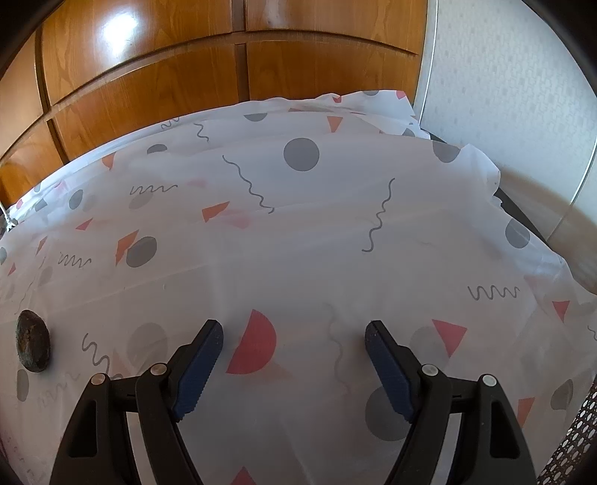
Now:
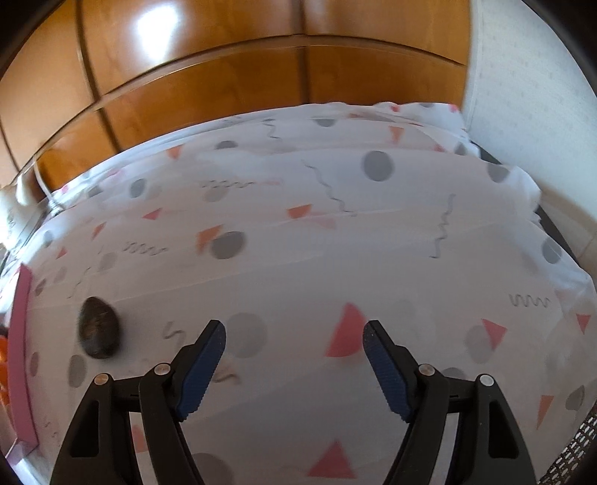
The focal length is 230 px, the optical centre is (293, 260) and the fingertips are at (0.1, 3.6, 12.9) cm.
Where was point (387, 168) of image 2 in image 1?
[314, 155]
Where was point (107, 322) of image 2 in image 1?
[35, 335]
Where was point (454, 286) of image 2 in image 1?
[393, 284]
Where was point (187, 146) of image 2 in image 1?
[122, 152]
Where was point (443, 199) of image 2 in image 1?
[380, 186]
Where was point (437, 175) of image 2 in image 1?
[372, 160]
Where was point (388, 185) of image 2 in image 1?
[315, 175]
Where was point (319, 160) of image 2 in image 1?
[241, 155]
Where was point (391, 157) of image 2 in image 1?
[316, 142]
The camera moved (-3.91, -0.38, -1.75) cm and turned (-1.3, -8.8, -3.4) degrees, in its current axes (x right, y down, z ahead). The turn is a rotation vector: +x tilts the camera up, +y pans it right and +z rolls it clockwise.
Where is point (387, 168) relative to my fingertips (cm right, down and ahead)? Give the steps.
Same point in image 1: (314, 155)
Lens distortion: too large to triangulate
Depth ≈ 19.1 cm
Right of the camera ≈ 8.9 cm
Down from the camera ≈ -8.7 cm
From the fingertips = (right, down, depth) - fingertips = (8.9, -8.7, 19.1) - (0.1, 3.6, 12.9) = (8.8, -12.3, 6.2) cm
Between the fingers? no
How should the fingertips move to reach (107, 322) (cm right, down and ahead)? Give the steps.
Same point in image 1: (35, 335)
Lens distortion: too large to triangulate
Depth ≈ 12.1 cm
Right of the camera ≈ -13.4 cm
Down from the camera ≈ 4.5 cm
From the fingertips = (right, down, depth) - fingertips = (-13.4, 4.5, 12.1) - (0.1, 3.6, 12.9) = (-13.5, 0.9, -0.8) cm
Between the fingers? no
